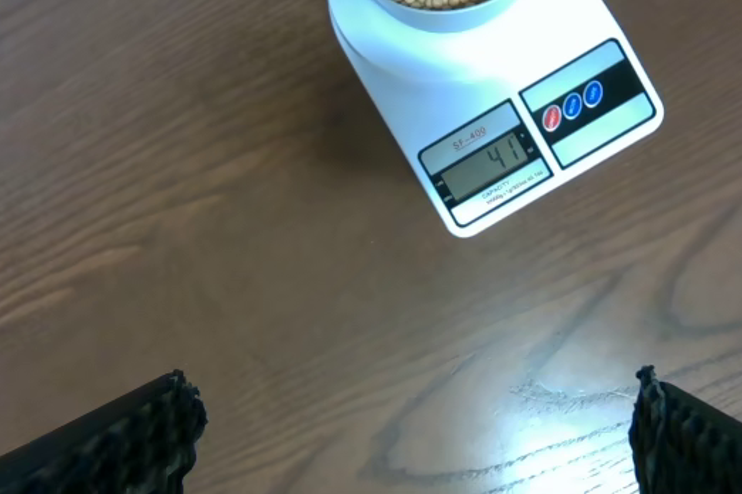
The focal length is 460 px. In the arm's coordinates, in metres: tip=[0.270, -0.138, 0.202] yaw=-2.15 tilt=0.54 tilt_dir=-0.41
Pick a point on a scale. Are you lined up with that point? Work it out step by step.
Scale: at (506, 81)
Spot straight below the gripper: (449, 320)
Gap right in the picture ≈ 0.035 m
Gap up in the picture ≈ 0.147 m
Picture right, in the arm's axes = (cos(yaw), sin(yaw)) = (cos(-2.15), sin(-2.15)) = (-0.547, -0.837)
Picture up, in the arm's axes = (-sin(yaw), cos(yaw)) = (0.837, -0.547)
Move = gap right × picture right + gap up × picture up = 0.035 × (-0.547, -0.837) + 0.147 × (0.837, -0.547) = (0.104, -0.110) m
Target = tip + move = (0.270, -0.138) + (0.104, -0.110) = (0.374, -0.248) m
Distance to move = √(0.104² + (-0.110)²) = 0.151 m
Lined up (within 0.02 m)? 0.151 ≥ 0.02, so no
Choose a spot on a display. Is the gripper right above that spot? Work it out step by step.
Display: at (499, 158)
Spot straight below the gripper: (449, 320)
Gap right in the picture ≈ 0.032 m
Gap up in the picture ≈ 0.101 m
Picture right, in the arm's axes = (cos(yaw), sin(yaw)) = (cos(-2.15), sin(-2.15)) = (-0.547, -0.837)
Picture up, in the arm's axes = (-sin(yaw), cos(yaw)) = (0.837, -0.547)
Move = gap right × picture right + gap up × picture up = 0.032 × (-0.547, -0.837) + 0.101 × (0.837, -0.547) = (0.067, -0.082) m
Target = tip + move = (0.270, -0.138) + (0.067, -0.082) = (0.337, -0.220) m
Distance to move = √(0.067² + (-0.082)²) = 0.106 m
Lined up (within 0.02 m)? 0.106 ≥ 0.02, so no
